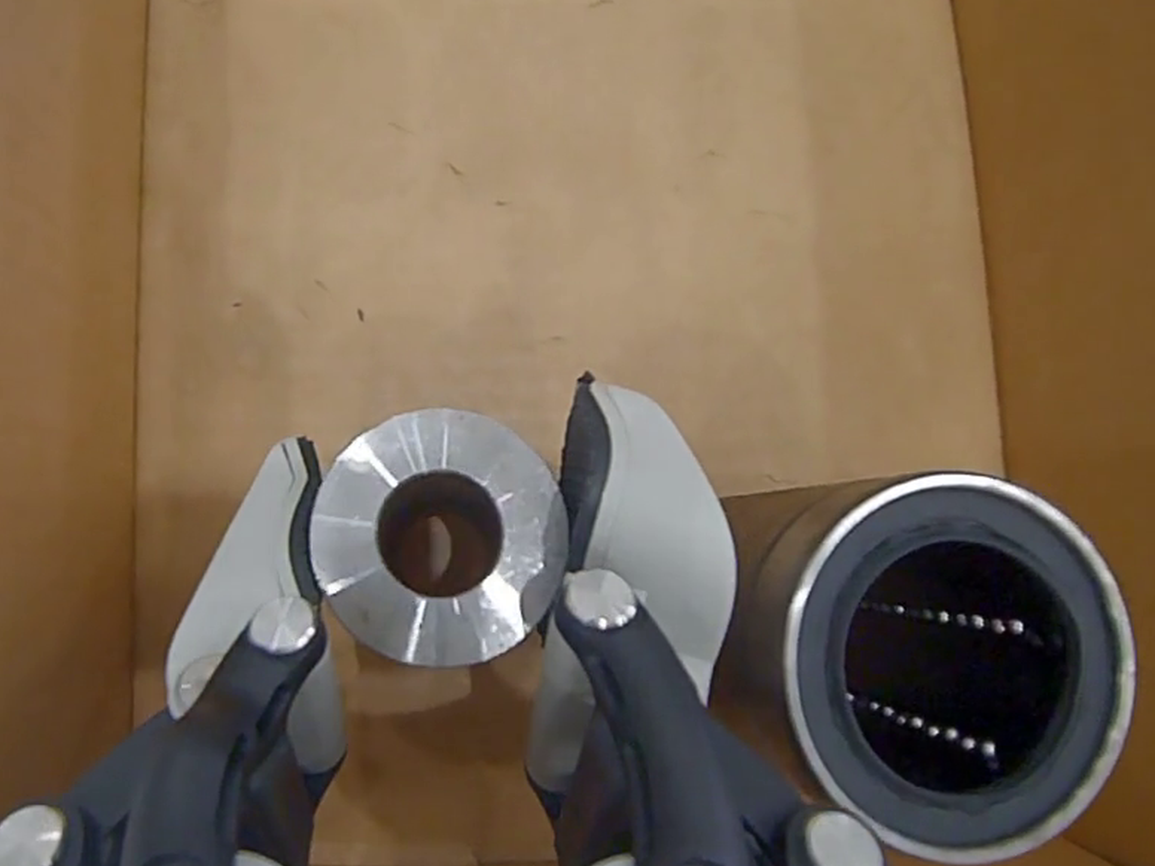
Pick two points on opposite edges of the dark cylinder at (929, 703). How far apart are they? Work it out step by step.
True span ≈ 5.0 cm
Edges: (929, 473), (929, 857)
Span in the image = 857 - 473 = 384 px
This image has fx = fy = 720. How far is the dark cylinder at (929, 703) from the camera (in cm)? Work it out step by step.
Depth = focal length · true span / span in the image = 720 · 5.0 / 384 = 9.4 cm
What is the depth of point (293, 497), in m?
0.11
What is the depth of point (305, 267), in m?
0.16
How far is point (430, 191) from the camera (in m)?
0.17
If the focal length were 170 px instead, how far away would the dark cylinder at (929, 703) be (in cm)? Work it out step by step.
Depth = focal length · true span / span in the image = 170 · 5.0 / 384 = 2.2 cm
